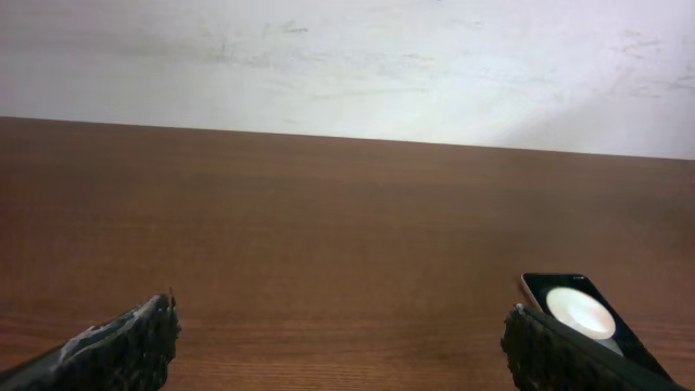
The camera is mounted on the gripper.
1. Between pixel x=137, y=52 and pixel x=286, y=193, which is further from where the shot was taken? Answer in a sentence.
That's pixel x=137, y=52.
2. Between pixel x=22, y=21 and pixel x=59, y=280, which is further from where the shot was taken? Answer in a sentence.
That's pixel x=22, y=21.
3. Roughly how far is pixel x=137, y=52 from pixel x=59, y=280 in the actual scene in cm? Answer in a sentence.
It's about 37.3 centimeters.
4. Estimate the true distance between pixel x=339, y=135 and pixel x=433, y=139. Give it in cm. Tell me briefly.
Somewhere around 16.8 centimeters.
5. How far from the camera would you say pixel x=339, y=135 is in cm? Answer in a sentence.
I'd estimate 61.5 centimeters.
